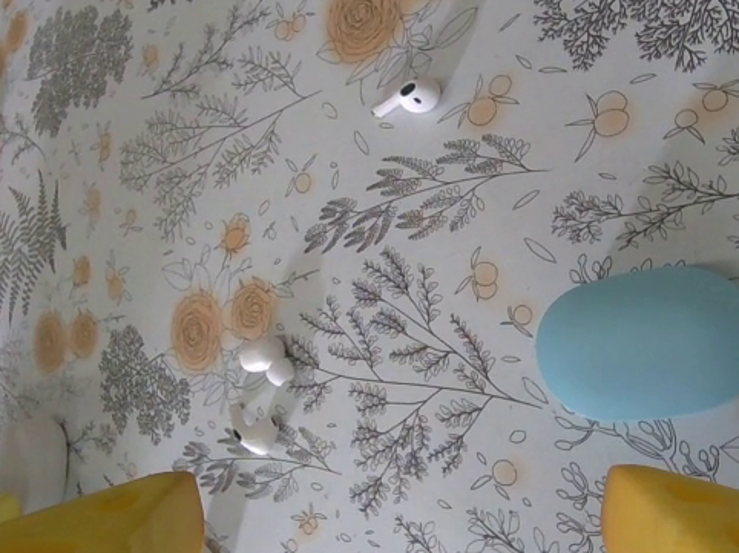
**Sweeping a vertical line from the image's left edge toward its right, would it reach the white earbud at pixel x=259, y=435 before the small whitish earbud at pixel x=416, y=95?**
yes

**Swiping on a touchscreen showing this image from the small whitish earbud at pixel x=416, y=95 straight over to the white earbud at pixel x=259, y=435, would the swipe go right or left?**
left

